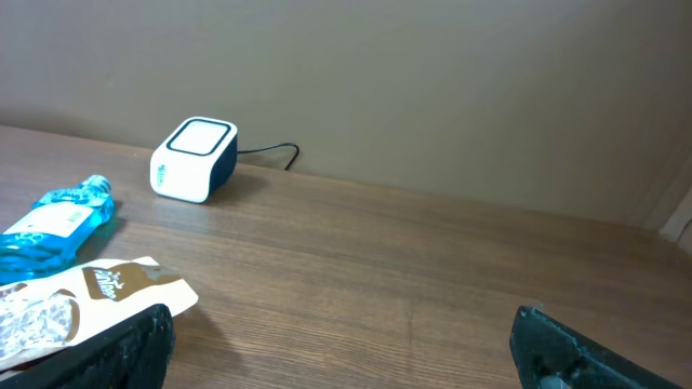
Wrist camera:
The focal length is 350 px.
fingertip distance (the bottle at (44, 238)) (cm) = 36.8
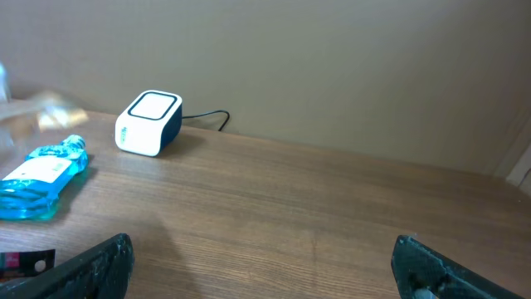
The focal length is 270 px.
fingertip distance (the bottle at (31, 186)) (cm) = 36.5
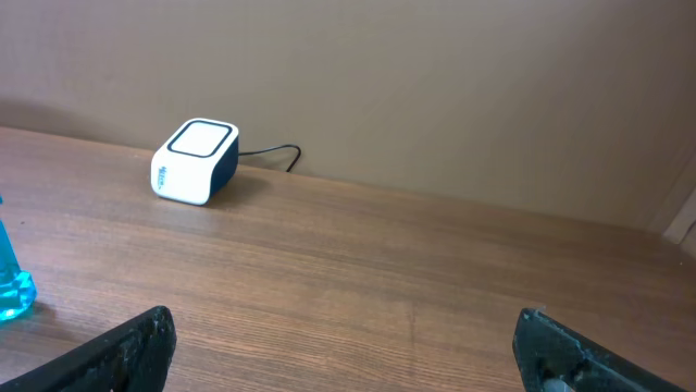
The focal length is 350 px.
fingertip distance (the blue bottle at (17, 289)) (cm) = 32.8
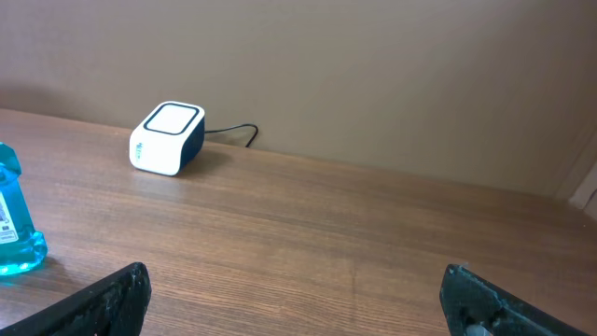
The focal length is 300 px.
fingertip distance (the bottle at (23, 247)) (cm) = 32.4
